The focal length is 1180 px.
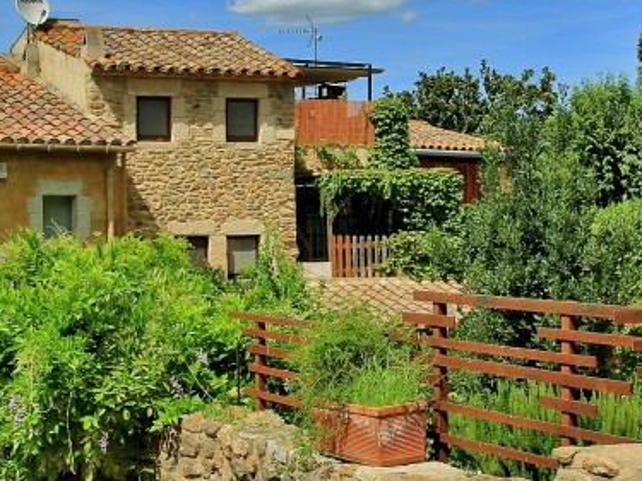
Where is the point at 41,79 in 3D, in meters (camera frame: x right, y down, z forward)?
(-5.69, -3.29, 24.35)

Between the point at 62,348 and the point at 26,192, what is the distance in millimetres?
13958

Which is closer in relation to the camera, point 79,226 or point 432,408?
point 432,408

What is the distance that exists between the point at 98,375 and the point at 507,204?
324cm

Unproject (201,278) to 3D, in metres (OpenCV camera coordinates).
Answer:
(-0.99, 0.31, 9.79)

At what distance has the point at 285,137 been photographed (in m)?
25.1

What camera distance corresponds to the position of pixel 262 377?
27.2ft

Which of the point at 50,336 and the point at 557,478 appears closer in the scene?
the point at 557,478

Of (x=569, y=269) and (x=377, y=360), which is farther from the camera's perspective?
(x=569, y=269)

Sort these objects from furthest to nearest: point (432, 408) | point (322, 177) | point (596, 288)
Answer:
point (322, 177)
point (596, 288)
point (432, 408)

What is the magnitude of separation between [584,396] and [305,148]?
2111 cm

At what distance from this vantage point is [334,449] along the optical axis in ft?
22.1

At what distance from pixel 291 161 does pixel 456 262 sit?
16018 mm

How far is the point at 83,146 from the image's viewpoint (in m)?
21.4

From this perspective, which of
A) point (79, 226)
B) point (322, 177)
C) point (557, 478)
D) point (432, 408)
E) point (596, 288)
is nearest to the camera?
point (557, 478)

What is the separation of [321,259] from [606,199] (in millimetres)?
6459

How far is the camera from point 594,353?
25.4 feet

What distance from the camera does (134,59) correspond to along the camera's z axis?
2348cm

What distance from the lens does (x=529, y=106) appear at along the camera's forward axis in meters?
37.2

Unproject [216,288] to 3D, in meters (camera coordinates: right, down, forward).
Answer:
(-0.85, 0.40, 9.73)

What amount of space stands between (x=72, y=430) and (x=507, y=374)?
337 centimetres

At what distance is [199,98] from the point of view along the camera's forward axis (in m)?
24.1

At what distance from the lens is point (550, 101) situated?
30320 millimetres
